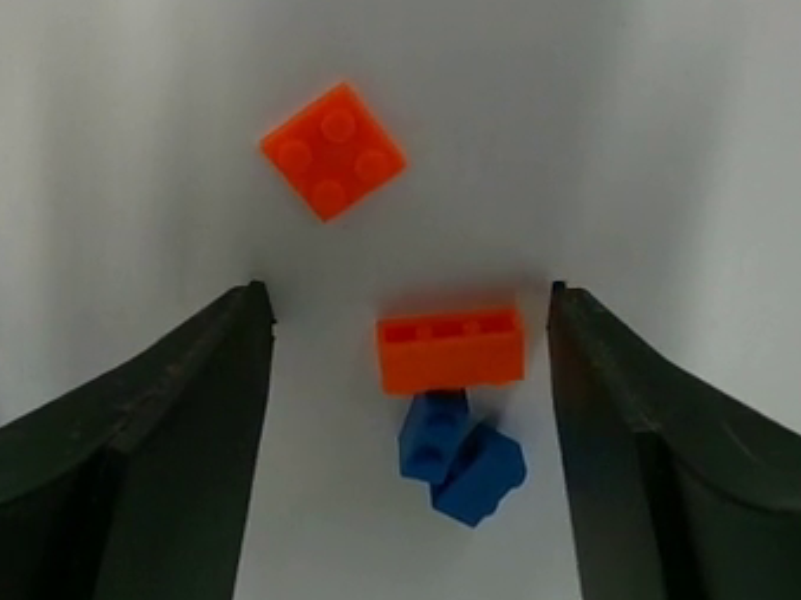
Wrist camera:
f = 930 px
- Left/right offset of the small orange brick near 331,150 with respect to the end effector (mm)? Number only. Count left as positive.
= +11
- Distance the end effector must still advance to come level with the small orange brick near 331,150 (mm)? Number only.
= 12
